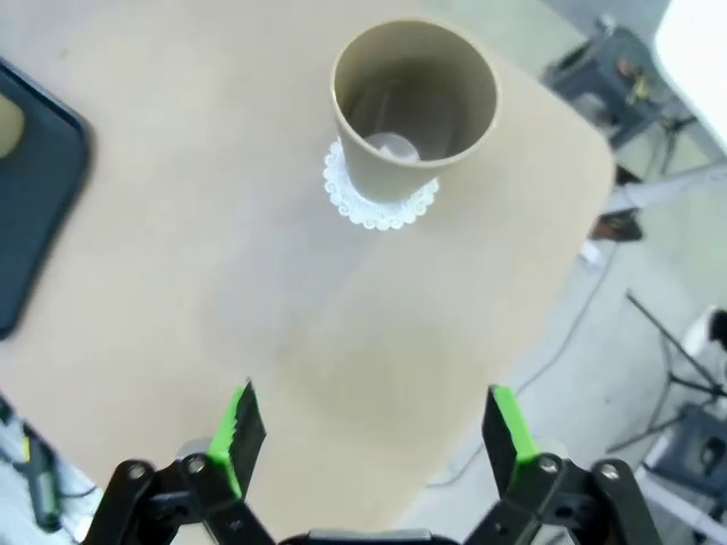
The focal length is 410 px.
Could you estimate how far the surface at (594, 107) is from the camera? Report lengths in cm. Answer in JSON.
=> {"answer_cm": 111.4}
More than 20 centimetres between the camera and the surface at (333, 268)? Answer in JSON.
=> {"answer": true}
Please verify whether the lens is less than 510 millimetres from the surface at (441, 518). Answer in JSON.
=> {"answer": false}
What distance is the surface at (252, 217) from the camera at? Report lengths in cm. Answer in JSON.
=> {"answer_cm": 33.6}
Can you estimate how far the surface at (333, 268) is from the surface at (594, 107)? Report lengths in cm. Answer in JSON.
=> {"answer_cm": 121.7}
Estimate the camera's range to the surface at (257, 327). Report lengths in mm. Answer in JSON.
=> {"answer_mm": 338}
